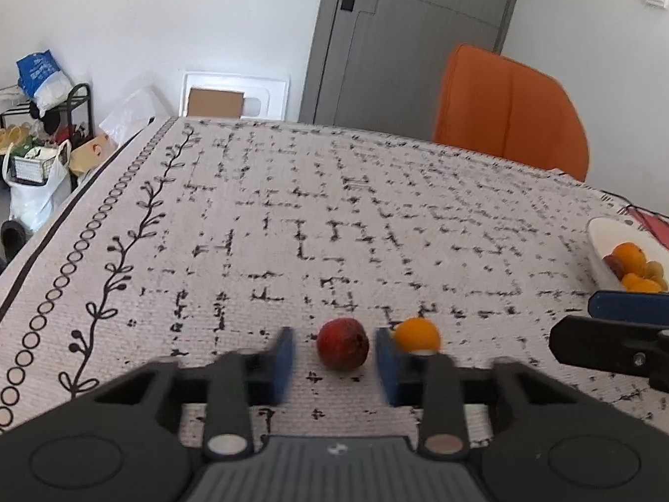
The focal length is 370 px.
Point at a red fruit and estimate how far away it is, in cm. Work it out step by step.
Location: (341, 342)
Endpoints: (318, 353), (366, 337)
Apparent span = √((366 − 318)² + (353 − 337)²) = 51 px
True span ≈ 2.2 cm
Depth = focal length × true span ÷ apparent span = 370 × 2.2 ÷ 51 = 16.0 cm
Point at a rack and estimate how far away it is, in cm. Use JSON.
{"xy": [79, 97], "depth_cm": 126.0}
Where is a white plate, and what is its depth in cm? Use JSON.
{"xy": [606, 232], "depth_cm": 29.7}
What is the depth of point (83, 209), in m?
0.216
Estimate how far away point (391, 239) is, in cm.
25.6
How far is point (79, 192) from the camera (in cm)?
23.5
